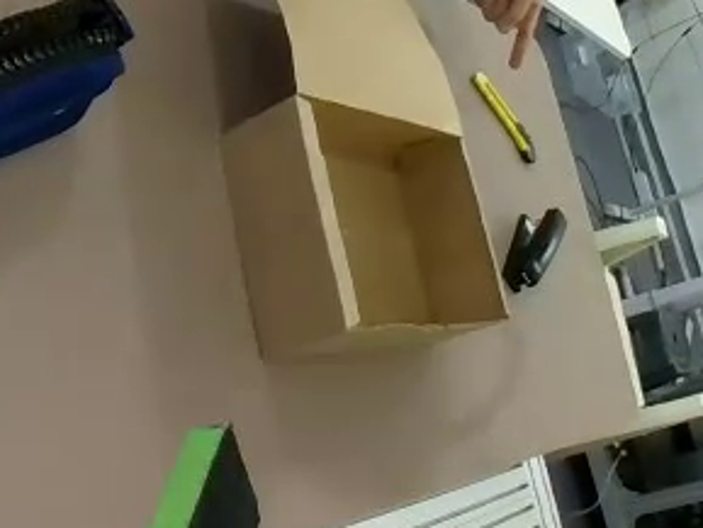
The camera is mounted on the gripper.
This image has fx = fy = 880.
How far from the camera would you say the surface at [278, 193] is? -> 65.3 centimeters
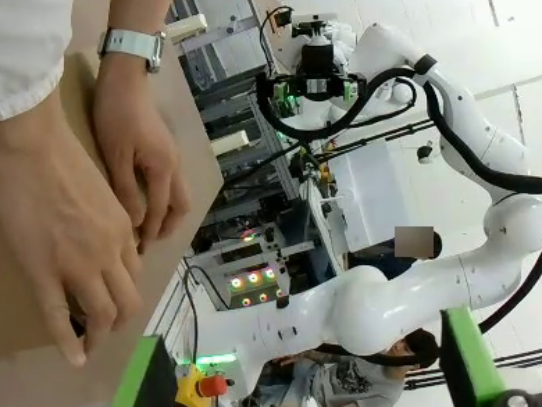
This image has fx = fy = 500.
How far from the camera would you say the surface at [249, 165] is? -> 253.9 centimeters
